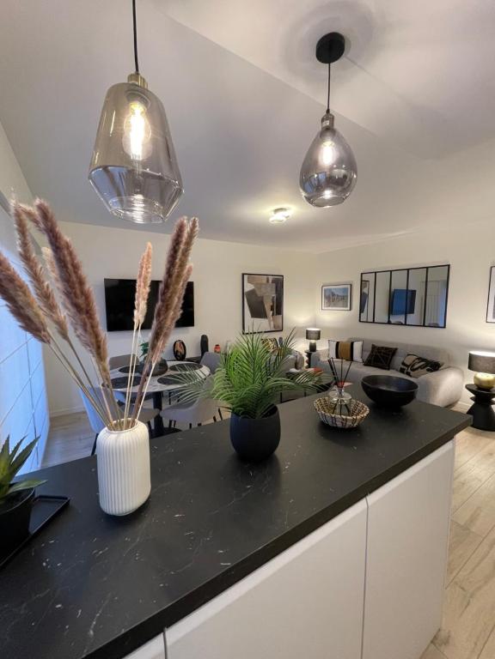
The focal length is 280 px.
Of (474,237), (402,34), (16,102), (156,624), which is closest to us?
(156,624)

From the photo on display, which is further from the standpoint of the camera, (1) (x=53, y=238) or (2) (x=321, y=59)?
(2) (x=321, y=59)

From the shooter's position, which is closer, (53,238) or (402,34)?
(53,238)

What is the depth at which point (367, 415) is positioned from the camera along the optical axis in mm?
1255

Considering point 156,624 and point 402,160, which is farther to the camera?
point 402,160

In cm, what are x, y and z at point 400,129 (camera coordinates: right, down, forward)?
(83, -108, 152)

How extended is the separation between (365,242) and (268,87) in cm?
394

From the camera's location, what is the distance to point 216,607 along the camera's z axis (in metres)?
0.55

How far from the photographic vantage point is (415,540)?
104 centimetres

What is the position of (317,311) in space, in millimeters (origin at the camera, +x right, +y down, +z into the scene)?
(1451, -365, 5848)

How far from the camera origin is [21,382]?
77.8 inches

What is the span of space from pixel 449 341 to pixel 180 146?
403cm

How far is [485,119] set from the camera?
148 centimetres

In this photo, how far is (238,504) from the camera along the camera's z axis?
2.42 feet

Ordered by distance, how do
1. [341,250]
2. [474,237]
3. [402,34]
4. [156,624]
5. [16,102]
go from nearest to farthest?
[156,624], [402,34], [16,102], [474,237], [341,250]

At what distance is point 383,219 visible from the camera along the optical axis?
3430 millimetres

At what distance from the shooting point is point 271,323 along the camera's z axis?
5.29 m

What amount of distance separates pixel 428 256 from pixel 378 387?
3.60 meters

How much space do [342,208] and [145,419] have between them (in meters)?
2.86

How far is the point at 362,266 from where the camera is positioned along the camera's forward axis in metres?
4.89

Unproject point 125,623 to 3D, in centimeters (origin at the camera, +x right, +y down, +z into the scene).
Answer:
(-20, 48, 46)

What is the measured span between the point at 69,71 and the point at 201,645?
6.54 feet

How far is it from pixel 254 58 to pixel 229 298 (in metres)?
3.75
